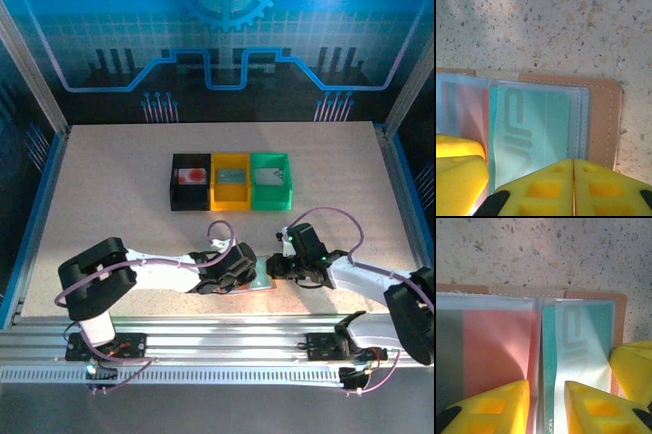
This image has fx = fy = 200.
hand move to the teal card near (539, 123)	left by 2 cm / up by 1 cm / forward by 2 cm
